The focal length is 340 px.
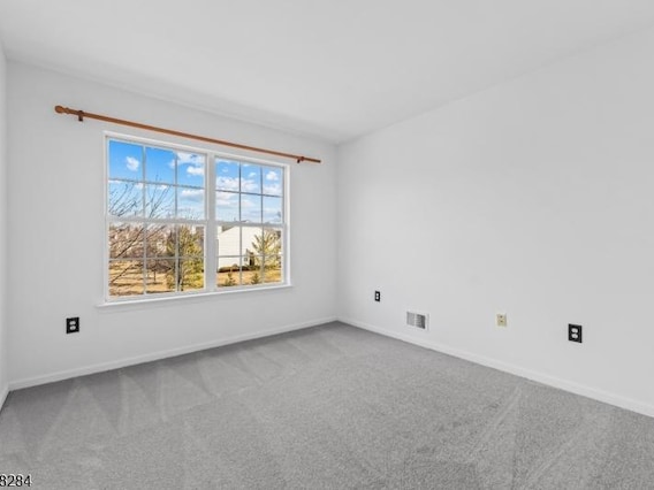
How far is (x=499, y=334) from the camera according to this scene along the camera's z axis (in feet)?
9.64

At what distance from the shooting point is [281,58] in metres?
2.58

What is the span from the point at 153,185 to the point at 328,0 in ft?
7.79

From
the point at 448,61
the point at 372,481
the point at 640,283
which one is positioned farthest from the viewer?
the point at 448,61

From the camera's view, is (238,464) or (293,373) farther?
(293,373)

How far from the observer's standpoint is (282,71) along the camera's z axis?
9.12ft

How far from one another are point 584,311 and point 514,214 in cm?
91

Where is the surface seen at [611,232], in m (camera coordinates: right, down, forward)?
(2.00, -0.08, 2.28)

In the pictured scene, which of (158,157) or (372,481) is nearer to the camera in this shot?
(372,481)

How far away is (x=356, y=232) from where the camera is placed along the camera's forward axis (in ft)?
14.6

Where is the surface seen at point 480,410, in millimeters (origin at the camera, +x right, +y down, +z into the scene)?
(1034, 1110, 2216)

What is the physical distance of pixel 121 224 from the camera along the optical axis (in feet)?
10.6

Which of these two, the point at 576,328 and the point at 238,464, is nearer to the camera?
the point at 238,464

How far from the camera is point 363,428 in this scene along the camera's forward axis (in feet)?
6.65

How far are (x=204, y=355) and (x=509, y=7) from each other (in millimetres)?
3699

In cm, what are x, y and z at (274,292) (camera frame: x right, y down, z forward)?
(-64, 59, 413)

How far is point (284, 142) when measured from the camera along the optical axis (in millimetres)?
4193

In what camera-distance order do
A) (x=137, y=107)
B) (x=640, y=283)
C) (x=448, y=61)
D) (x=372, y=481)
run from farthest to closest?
(x=137, y=107), (x=448, y=61), (x=640, y=283), (x=372, y=481)

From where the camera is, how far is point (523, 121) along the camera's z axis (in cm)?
276

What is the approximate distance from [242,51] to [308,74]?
0.56 m

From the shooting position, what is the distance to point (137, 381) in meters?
2.77

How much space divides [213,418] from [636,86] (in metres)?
3.56

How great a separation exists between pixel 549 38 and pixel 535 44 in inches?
3.4
